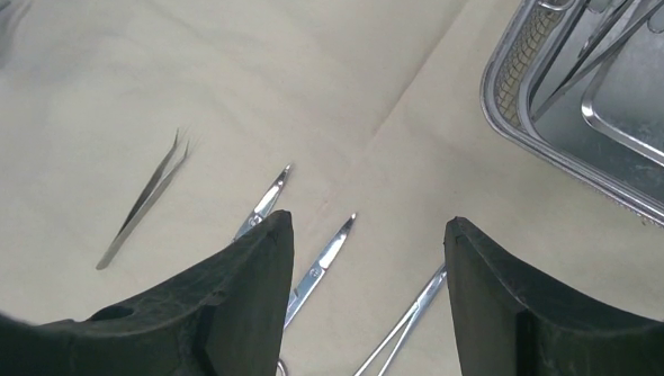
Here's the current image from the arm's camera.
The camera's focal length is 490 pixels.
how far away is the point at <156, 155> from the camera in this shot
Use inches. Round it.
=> Roughly 14 inches.
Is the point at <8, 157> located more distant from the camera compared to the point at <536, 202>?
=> Yes.
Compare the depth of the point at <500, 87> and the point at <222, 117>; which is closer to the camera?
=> The point at <500, 87>.
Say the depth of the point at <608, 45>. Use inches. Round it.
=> Roughly 10 inches.
